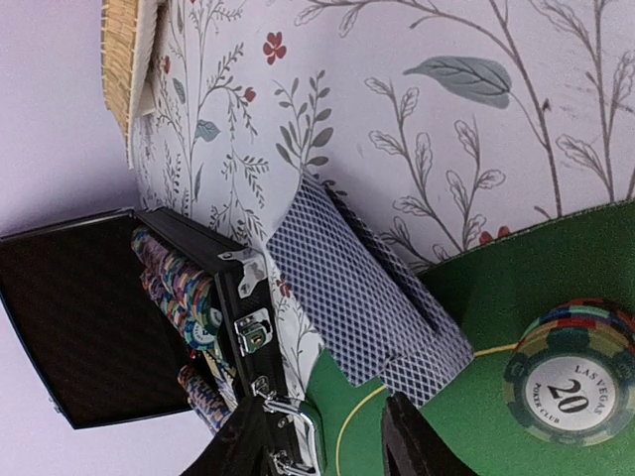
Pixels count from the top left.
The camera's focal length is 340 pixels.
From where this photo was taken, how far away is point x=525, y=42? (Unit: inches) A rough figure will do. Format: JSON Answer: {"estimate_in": 3}
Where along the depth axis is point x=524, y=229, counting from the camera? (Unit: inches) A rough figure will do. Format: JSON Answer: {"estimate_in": 3}
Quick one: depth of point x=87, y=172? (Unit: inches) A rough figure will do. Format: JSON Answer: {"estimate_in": 14}
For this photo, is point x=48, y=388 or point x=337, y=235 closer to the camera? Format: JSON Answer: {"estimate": "point x=337, y=235"}
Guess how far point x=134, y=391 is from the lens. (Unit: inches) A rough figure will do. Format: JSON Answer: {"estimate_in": 15}
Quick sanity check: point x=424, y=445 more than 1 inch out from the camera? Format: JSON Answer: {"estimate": true}
